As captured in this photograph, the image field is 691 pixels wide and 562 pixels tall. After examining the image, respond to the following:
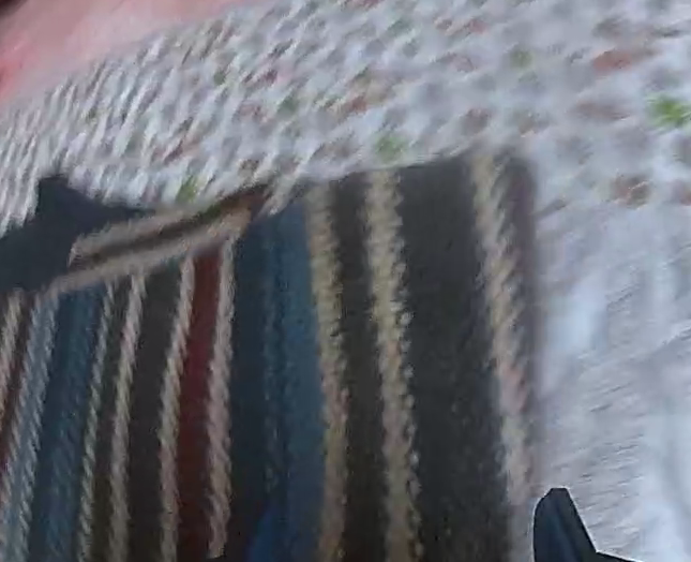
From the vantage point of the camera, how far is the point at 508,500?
15.0cm

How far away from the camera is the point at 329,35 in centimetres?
28.3

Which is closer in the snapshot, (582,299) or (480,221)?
(582,299)

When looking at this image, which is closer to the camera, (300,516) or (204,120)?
(300,516)

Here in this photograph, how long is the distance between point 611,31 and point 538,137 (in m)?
0.052

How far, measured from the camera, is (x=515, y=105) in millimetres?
210

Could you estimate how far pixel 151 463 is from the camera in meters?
0.205

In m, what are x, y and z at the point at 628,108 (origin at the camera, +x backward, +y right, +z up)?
(-0.186, 0.086, 0.055)

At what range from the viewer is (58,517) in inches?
8.57

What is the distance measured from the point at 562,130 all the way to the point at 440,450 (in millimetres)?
106

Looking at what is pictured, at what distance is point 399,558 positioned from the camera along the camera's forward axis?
15.5 centimetres

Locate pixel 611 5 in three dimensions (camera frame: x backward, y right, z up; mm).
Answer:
(-209, 93, 101)

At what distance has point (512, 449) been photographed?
0.512ft

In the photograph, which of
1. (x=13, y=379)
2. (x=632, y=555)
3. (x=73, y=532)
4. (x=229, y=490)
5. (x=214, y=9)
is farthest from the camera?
(x=214, y=9)

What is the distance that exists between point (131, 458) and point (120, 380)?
32 millimetres

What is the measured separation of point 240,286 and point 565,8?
155mm

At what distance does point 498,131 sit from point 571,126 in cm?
2.5

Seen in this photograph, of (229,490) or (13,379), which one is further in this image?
(13,379)

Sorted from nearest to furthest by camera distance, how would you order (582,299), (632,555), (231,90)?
(632,555)
(582,299)
(231,90)

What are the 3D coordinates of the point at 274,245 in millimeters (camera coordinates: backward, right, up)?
(-223, -24, 12)

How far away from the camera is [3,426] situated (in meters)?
0.258

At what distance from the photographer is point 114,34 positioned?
41.2cm

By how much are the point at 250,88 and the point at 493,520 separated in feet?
0.727
